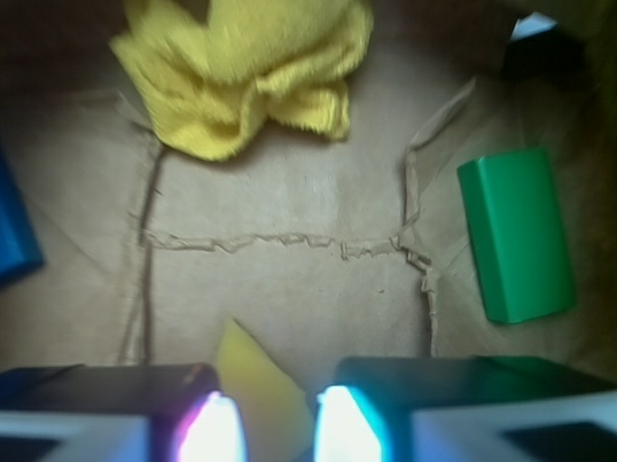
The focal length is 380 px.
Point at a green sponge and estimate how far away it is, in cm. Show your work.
Position in the image: (515, 233)
Opposite edges: (499, 153), (534, 319)
Size in the image = sqrt((534 - 499)**2 + (319 - 153)**2) = 170 px
Physical size ~ 6.2 cm
Depth = focal length * physical size / size in the image = 380 * 6.2 / 170 = 13.9 cm
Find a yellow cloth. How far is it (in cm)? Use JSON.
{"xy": [255, 59], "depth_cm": 11.3}
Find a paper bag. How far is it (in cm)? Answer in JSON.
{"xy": [290, 287], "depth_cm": 14.8}
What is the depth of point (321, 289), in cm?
14.8
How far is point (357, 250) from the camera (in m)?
0.149
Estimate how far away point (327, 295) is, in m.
0.148
